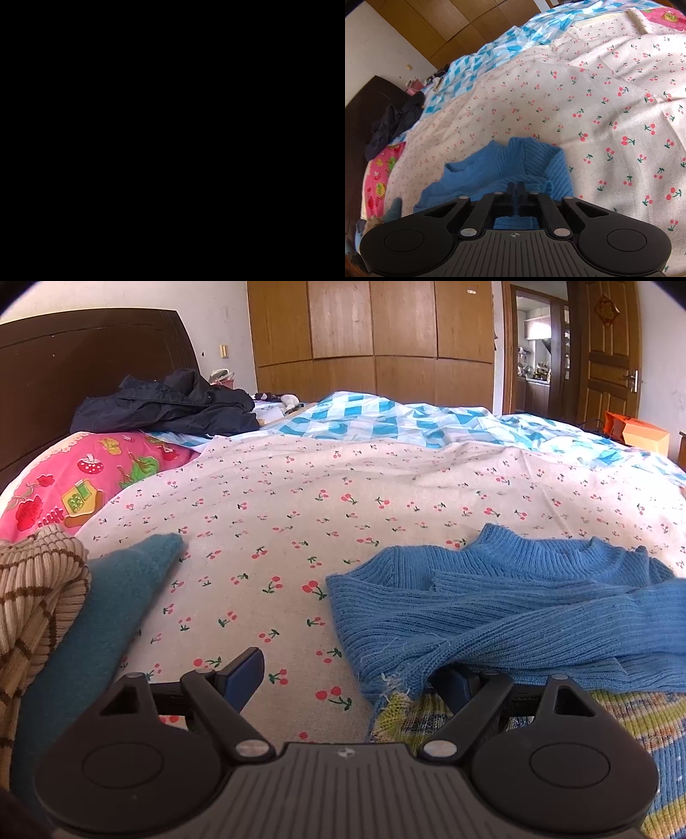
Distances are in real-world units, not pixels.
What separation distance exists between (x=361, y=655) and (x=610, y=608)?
0.16m

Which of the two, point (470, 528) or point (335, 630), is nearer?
point (335, 630)

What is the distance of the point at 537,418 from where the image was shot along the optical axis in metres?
0.85

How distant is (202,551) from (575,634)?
11.30 inches

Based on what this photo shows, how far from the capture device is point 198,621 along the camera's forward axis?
198mm

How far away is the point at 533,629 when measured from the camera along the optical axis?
136mm

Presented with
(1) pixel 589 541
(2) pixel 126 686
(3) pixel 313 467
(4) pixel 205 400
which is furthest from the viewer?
(4) pixel 205 400

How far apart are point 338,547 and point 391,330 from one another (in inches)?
81.42

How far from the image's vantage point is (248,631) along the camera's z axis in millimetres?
191

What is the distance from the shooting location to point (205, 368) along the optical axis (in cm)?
128.3

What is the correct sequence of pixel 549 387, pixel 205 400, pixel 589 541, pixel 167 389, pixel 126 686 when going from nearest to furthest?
1. pixel 126 686
2. pixel 589 541
3. pixel 167 389
4. pixel 205 400
5. pixel 549 387

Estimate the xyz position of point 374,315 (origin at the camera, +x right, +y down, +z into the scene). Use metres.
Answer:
(0.187, -1.684, 1.519)

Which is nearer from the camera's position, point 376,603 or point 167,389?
point 376,603

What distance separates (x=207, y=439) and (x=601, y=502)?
2.366 feet

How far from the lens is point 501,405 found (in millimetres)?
2111

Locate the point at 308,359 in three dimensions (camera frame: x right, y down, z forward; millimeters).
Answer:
(-242, -1468, 1757)

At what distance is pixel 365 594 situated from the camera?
0.20m

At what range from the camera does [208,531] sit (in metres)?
0.29

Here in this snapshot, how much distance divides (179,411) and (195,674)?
0.67 meters

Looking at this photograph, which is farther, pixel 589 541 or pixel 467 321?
pixel 467 321

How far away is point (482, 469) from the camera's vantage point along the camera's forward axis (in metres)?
0.37

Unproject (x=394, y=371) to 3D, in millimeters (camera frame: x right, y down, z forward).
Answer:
(323, -1363, 1752)

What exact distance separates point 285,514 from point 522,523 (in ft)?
0.80
